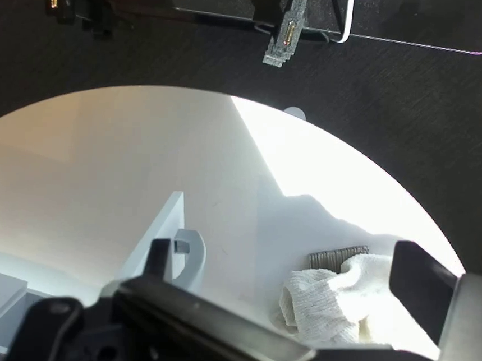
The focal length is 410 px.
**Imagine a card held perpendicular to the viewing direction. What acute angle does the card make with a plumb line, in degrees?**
around 76°

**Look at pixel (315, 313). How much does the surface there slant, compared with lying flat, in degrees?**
around 16°

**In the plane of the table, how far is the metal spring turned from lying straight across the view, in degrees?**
around 11°

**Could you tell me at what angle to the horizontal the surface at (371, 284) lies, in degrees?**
around 33°

